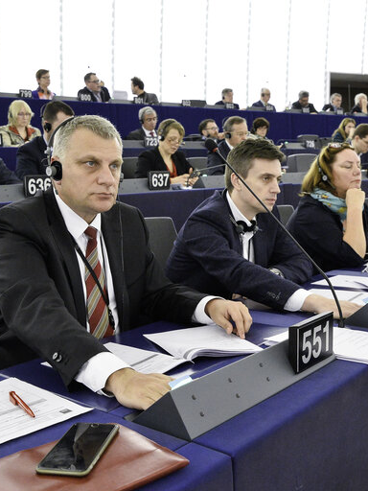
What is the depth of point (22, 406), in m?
0.899
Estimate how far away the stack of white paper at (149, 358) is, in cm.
111.2
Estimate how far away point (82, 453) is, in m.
0.701
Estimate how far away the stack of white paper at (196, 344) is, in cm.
121.2
